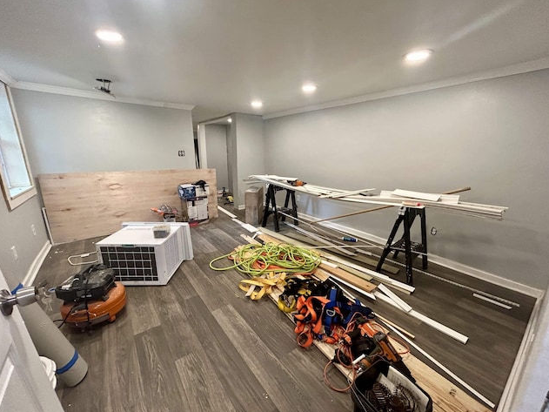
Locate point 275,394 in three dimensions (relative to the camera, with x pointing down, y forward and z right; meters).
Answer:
(1.13, 1.33, 0.01)

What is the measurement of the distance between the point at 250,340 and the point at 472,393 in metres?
1.45

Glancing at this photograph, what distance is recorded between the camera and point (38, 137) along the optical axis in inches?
125

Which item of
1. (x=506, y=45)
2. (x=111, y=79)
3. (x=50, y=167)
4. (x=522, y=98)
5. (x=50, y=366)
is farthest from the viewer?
(x=50, y=167)

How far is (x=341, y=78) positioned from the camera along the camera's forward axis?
2562 millimetres

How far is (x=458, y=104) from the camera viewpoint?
249 cm

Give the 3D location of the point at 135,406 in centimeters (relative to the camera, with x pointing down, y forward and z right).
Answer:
(114, 127, -79)

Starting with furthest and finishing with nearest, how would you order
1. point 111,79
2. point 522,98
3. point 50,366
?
1. point 111,79
2. point 522,98
3. point 50,366

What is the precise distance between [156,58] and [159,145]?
7.95 feet

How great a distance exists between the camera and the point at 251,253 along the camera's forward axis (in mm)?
2970

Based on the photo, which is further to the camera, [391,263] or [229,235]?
[229,235]

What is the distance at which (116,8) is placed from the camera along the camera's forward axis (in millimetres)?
1290

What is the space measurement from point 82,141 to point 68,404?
11.7 ft

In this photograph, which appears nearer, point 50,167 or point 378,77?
point 378,77

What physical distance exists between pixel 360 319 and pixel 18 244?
136 inches

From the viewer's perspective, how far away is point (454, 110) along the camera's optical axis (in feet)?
8.30

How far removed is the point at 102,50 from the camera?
1879mm

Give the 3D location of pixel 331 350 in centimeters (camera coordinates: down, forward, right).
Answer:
(105, 160, 42)

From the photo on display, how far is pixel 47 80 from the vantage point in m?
2.78

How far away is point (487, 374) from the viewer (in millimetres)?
1458

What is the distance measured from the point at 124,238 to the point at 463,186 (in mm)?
3831

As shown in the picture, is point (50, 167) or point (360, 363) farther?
point (50, 167)

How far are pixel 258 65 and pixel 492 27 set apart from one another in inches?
68.8
